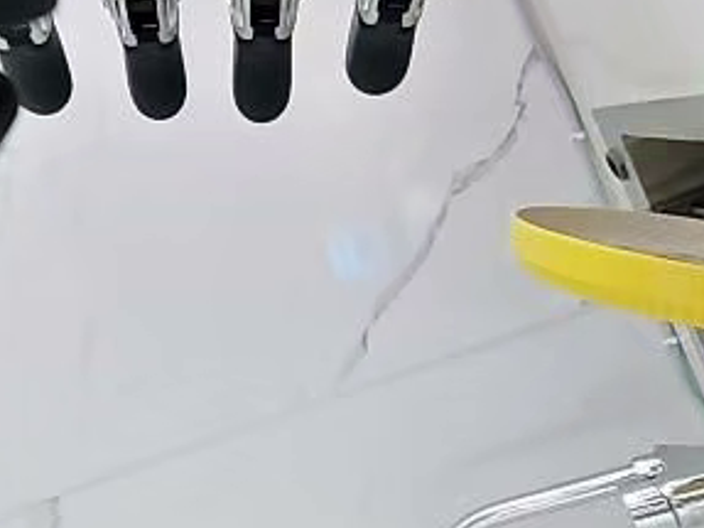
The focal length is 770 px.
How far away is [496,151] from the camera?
0.75 metres

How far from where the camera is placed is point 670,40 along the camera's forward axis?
0.39m

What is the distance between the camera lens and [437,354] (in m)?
0.79

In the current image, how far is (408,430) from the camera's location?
804 mm

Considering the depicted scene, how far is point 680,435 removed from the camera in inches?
30.33

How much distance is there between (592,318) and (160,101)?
642 millimetres

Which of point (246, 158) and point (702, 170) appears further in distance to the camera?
point (246, 158)

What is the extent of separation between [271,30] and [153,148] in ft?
2.13

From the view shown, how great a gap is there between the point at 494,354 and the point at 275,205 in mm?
257

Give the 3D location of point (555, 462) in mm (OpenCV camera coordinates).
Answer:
(188, 186, 791)

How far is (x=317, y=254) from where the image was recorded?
0.79 metres

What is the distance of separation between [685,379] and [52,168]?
65.9 cm

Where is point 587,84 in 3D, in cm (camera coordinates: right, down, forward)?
(19.4, -15.1, 67.4)

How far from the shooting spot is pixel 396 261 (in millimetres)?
780

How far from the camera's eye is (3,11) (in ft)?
0.20

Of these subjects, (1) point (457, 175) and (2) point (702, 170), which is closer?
(2) point (702, 170)

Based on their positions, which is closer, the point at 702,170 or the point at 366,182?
the point at 702,170

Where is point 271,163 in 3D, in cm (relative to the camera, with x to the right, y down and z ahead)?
(-8.2, -10.2, 78.0)

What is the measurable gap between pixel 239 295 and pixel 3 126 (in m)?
0.74

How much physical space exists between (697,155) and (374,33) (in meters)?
0.44

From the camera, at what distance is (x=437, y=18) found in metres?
0.74
